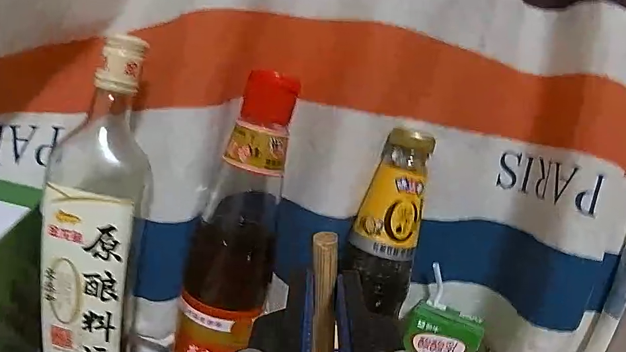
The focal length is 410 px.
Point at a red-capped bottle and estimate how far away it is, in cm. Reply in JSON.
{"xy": [231, 249], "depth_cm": 25.8}
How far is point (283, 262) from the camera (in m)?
0.311
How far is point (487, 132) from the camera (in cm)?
33.1
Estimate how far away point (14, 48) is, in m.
0.221
